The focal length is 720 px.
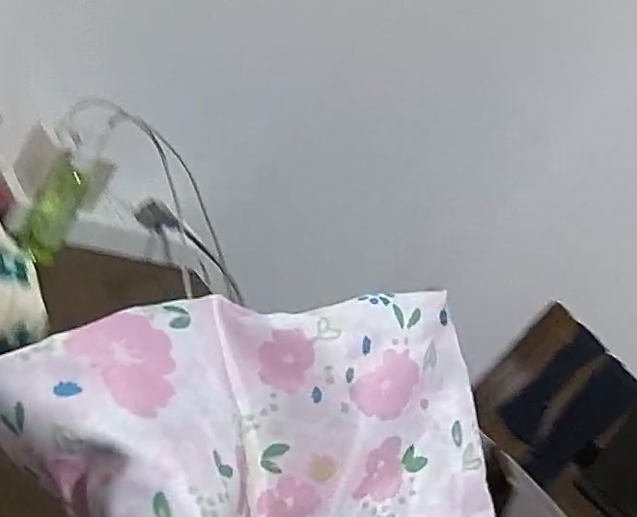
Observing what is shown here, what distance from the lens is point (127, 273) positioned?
0.63m

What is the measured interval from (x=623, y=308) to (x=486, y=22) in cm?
59.3

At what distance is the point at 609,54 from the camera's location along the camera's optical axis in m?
0.98

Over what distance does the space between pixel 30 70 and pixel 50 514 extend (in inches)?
15.27

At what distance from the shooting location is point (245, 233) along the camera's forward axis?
2.679 ft

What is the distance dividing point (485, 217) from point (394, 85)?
0.33m

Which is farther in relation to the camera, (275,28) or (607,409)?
(607,409)

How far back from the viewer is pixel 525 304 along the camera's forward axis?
1292 mm

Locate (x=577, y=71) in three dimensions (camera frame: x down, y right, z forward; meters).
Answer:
(-0.279, 0.376, 0.969)

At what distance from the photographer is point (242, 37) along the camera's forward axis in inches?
26.18

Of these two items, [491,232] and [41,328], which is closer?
[41,328]

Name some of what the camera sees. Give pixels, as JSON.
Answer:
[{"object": "floral garment", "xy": [258, 427]}]

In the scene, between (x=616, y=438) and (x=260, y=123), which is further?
(x=616, y=438)

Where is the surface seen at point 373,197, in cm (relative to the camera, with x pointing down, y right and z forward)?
(-7.7, 7.0, 89.8)

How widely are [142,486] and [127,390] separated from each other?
0.02m

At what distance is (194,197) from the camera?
2.396ft

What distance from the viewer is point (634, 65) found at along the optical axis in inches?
40.79

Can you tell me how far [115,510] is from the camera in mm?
122
